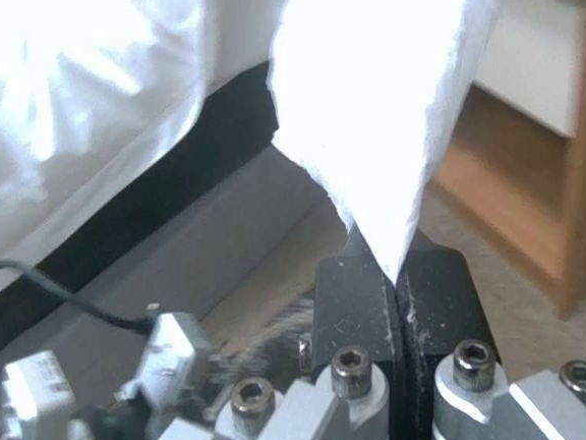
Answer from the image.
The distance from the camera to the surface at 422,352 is 96 mm.
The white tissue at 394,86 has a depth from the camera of 119 mm.
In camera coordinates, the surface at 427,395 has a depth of 96 mm.
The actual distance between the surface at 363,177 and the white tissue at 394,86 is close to 18 mm.
